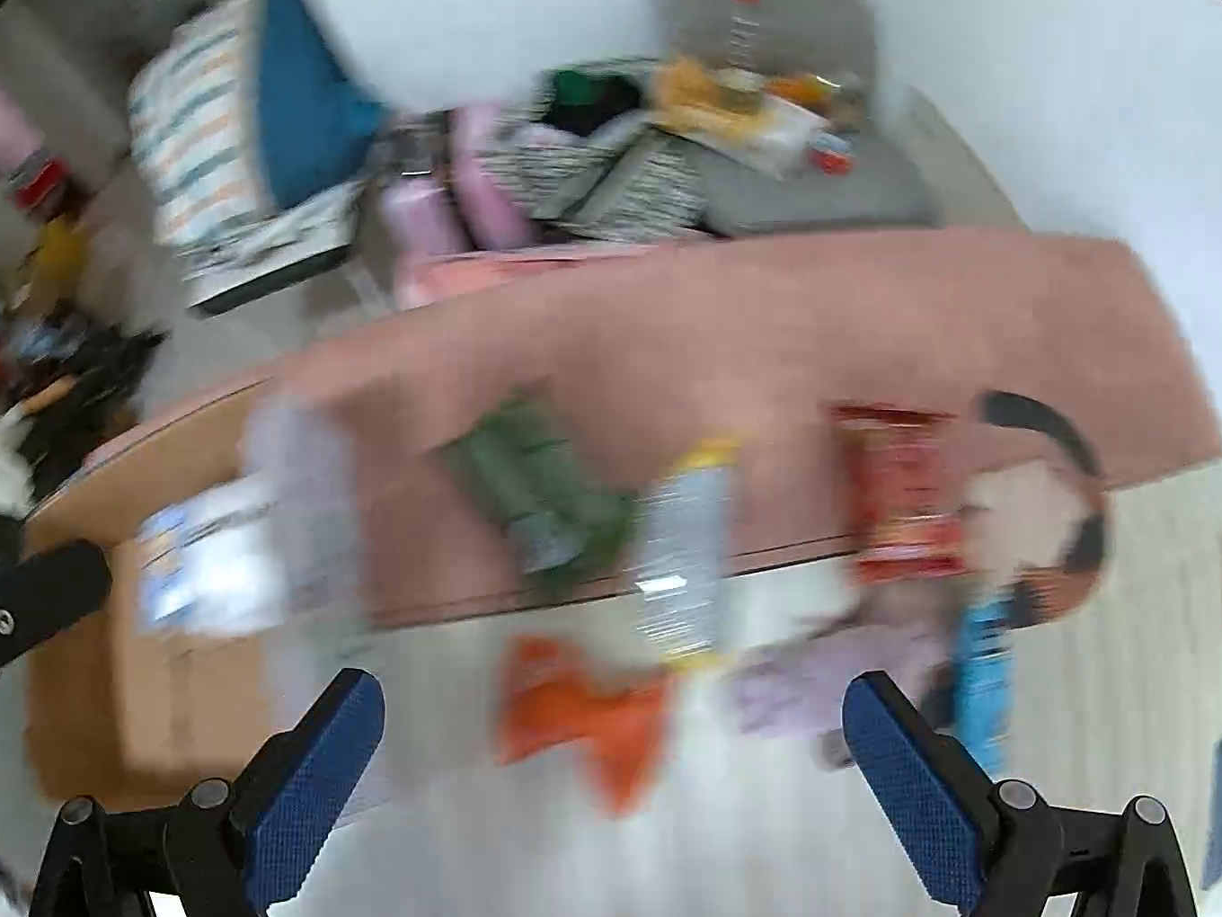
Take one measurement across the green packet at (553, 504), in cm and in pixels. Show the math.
Real size ≈ 11.8 cm
Edge pixels: (486, 414), (603, 570)
Apparent size = √((603 − 486)² + (570 − 414)²) = 195 px
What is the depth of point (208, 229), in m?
0.780
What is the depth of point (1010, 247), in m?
0.358
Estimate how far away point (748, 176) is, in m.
0.763
